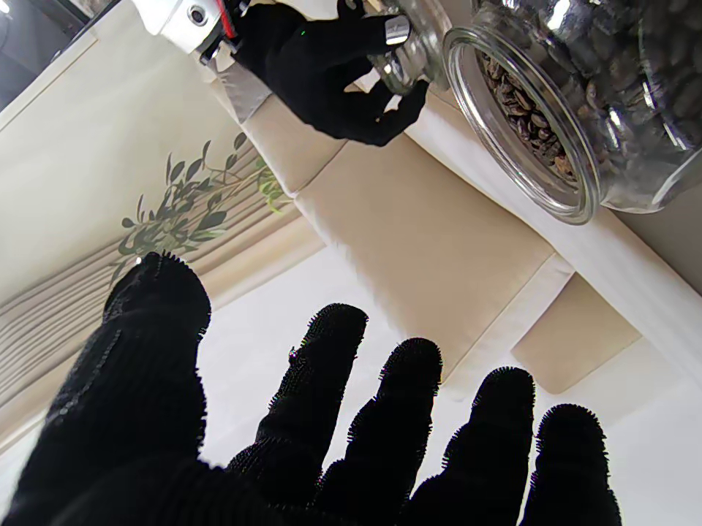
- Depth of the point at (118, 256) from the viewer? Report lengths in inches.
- Depth: 28.5in.
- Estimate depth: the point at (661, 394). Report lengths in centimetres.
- The point at (661, 394) sits about 38.7cm away.
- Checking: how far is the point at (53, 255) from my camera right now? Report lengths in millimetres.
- About 764mm from the camera.
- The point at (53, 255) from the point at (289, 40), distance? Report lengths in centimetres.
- roughly 74.2cm
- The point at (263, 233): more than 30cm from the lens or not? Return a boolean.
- True
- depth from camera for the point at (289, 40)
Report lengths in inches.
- About 11.0in.
